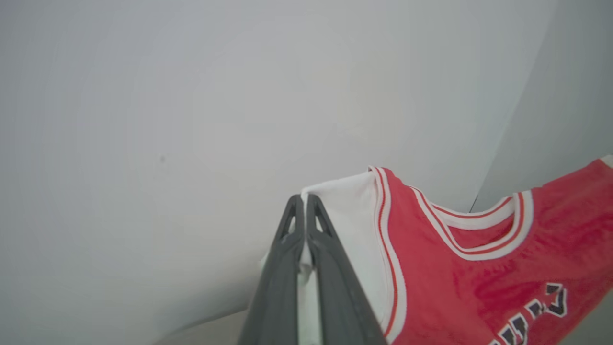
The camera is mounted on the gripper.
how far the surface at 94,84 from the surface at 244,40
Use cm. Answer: 20.4 cm
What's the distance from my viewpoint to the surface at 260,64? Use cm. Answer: 34.6 cm
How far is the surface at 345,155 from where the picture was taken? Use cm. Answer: 47.0 cm
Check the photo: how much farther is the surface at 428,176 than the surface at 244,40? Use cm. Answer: 25.1 cm
